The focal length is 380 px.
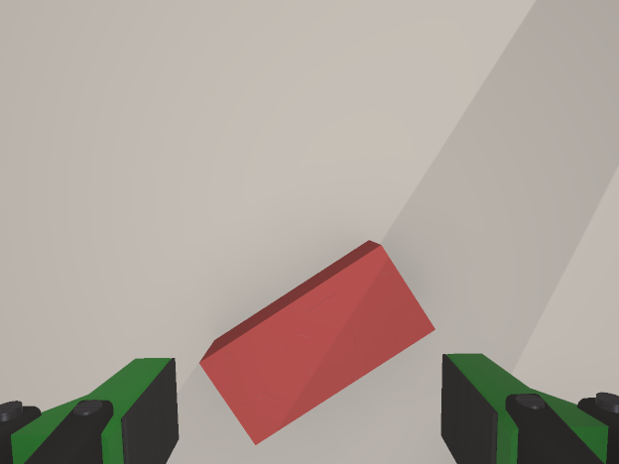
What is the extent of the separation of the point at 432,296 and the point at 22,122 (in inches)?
7.15

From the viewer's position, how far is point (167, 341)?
0.157m

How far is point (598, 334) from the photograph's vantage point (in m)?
0.161

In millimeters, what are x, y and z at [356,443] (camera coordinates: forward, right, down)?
(161, 20, 90)

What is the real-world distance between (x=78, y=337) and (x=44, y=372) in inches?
0.82

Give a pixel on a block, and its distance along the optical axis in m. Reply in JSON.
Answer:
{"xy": [314, 341], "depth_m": 0.134}

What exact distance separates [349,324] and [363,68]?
3.99 inches

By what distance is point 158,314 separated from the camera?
0.156m

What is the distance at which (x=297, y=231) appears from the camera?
15.6 centimetres

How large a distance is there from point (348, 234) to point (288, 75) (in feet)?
0.226

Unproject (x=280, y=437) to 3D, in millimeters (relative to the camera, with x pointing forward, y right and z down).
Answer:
(160, -12, 87)

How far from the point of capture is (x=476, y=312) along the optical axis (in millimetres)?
159

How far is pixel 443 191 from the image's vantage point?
15.6 cm

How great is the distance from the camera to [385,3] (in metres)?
0.152

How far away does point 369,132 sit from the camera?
0.154 meters
